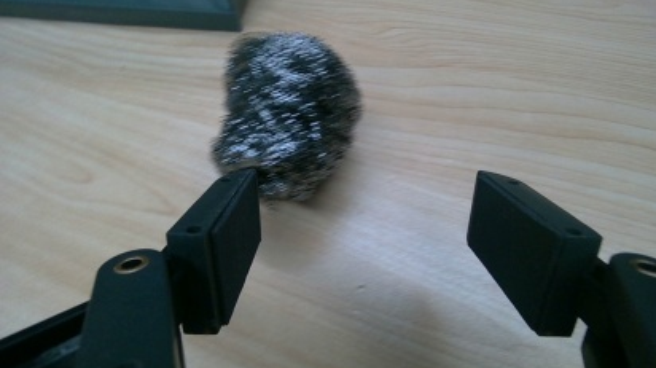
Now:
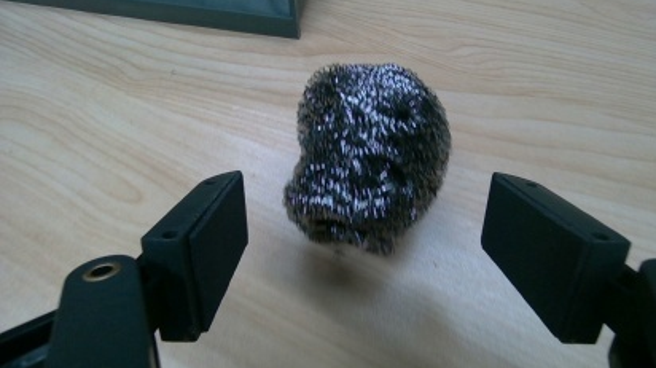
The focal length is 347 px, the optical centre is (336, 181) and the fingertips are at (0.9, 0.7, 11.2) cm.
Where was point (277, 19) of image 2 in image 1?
[218, 14]
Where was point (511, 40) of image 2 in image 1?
[434, 21]
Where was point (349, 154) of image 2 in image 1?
[258, 105]
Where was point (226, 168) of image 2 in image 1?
[173, 147]
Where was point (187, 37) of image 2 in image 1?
[136, 37]
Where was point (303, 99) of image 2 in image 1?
[225, 69]
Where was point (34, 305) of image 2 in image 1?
out of view
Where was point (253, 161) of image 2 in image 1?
[197, 139]
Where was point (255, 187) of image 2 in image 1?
[198, 161]
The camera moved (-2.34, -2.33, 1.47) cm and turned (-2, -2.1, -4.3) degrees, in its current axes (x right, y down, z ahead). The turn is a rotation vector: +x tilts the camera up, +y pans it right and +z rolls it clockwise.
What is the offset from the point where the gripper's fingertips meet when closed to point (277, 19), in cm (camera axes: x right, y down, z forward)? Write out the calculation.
In image 1: (218, 14)
Lens distortion: small
Corrected for the turn = (218, 14) rotated by (2, 2.1, 4.3) degrees = (243, -7)
Parallax in x = 243 - 277 = -34 px
Pixels from centre = 243 - 336 = -93 px
Depth = (focal length * move right - pixels from centre * move ahead) / parallax = (347 * (-2.34) - (-93) * 1.47) / (-34) = (-811.98 - (-136.71)) / (-34) = -675.27 / (-34) = 19.9 cm
Right of the camera = (x - centre x) * depth / focal length = (277 - 336) * 19.9 / 347 = -3.4 cm
Down from the camera = (y - centre y) * depth / focal length = (19 - 181) * 19.9 / 347 = -9.3 cm
From the fingertips = (right, down, depth) - fingertips = (-3.4, -9.3, 19.9) - (0.9, 0.7, 11.2) = (-4.3, -10.0, 8.7) cm
Between the fingers? no
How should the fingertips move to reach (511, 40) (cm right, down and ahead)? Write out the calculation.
In image 1: (434, 21)
Lens distortion: small
Corrected for the turn = (434, 21) rotated by (2, 2.1, 4.3) degrees = (462, 13)
Parallax in x = 462 - 511 = -49 px
Pixels from centre = 462 - 336 = 126 px
Depth = (focal length * move right - pixels from centre * move ahead) / parallax = (347 * (-2.34) - 126 * 1.47) / (-49) = (-811.98 - 185.22) / (-49) = -997.2 / (-49) = 20.4 cm
Right of the camera = (x - centre x) * depth / focal length = (511 - 336) * 20.4 / 347 = 10.3 cm
Down from the camera = (y - centre y) * depth / focal length = (40 - 181) * 20.4 / 347 = -8.3 cm
From the fingertips = (right, down, depth) - fingertips = (10.3, -8.3, 20.4) - (0.9, 0.7, 11.2) = (9.4, -9.0, 9.2) cm
Between the fingers? no
